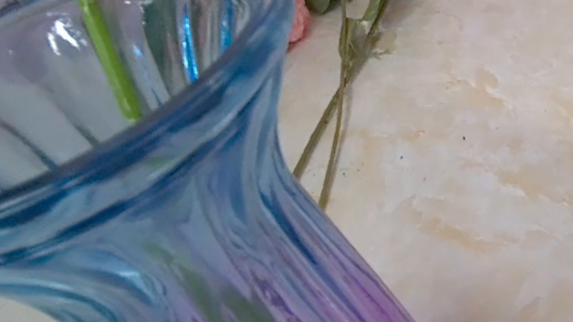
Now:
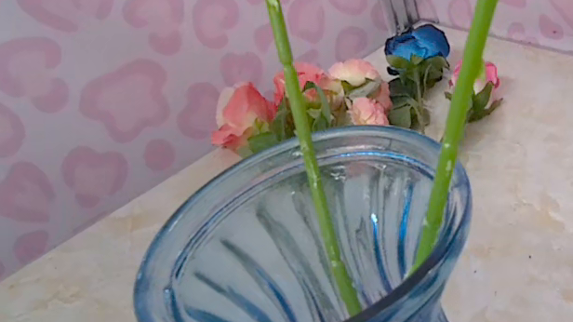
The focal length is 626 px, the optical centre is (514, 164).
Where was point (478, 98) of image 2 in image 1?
out of view
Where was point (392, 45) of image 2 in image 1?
out of view
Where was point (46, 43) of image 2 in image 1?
out of view
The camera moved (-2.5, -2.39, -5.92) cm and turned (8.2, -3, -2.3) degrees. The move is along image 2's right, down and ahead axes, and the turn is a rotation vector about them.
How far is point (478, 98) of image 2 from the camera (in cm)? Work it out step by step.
Match in image 1: out of view, so can't triangulate
Depth by eye: about 63.4 cm
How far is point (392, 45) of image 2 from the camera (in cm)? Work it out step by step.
Match in image 1: out of view, so can't triangulate
Depth by eye: about 70.9 cm
